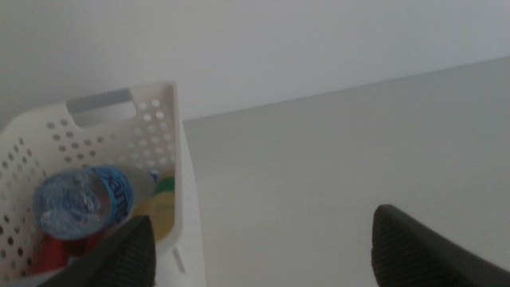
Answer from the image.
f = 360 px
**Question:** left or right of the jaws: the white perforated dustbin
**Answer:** Relative to my fingers, the white perforated dustbin is on my left.

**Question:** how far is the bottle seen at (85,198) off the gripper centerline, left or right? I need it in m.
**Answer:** Relative to the jaws, the side-to-side position of the bottle seen at (85,198) is 0.168 meters to the left.

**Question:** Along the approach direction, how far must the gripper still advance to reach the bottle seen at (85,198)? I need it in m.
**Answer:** The fingertips would draw even with the bottle seen at (85,198) after a forward move of 0.211 meters.

